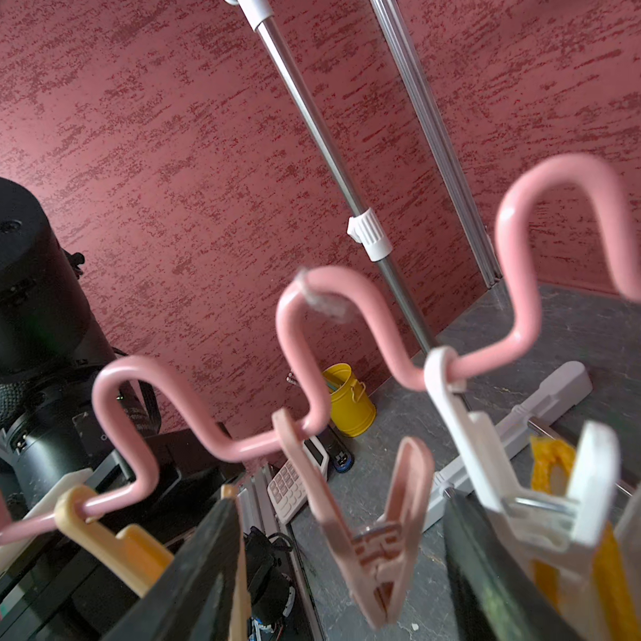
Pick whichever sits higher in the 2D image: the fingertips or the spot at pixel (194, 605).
The fingertips
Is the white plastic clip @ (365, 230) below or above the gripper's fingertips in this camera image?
Above
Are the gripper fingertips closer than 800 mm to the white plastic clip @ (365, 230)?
Yes
